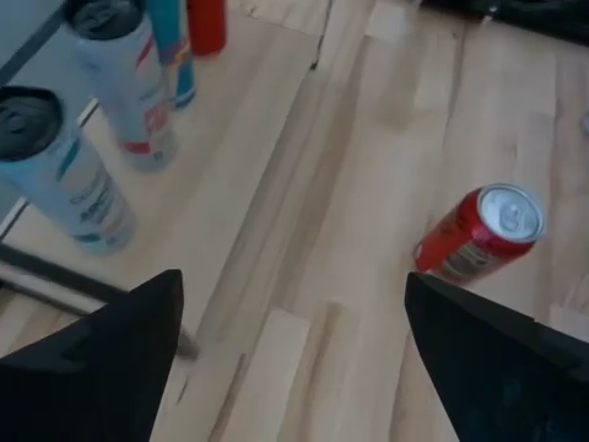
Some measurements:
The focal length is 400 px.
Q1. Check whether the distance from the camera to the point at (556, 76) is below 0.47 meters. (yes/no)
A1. No

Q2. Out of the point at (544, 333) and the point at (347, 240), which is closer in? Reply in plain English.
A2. The point at (544, 333) is the nearer one.

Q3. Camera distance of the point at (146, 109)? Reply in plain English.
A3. 0.316 meters or so.

